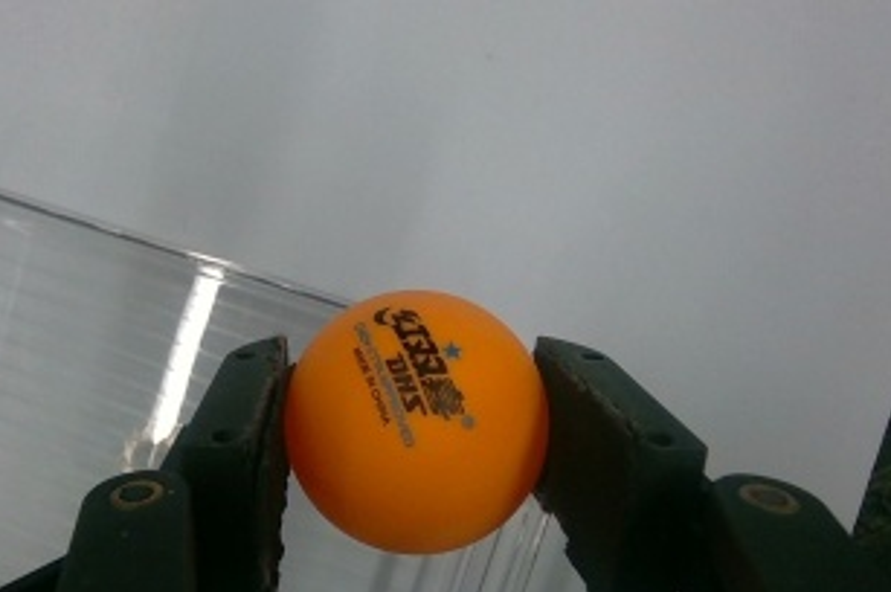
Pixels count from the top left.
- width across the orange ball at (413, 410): 3 cm
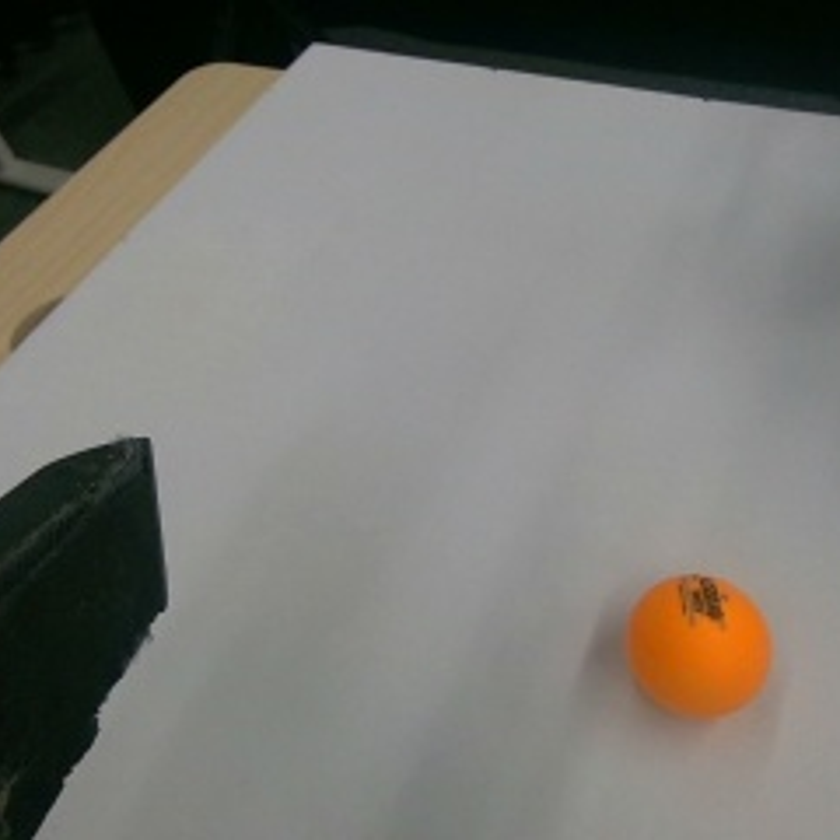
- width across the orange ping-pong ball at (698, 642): 4 cm
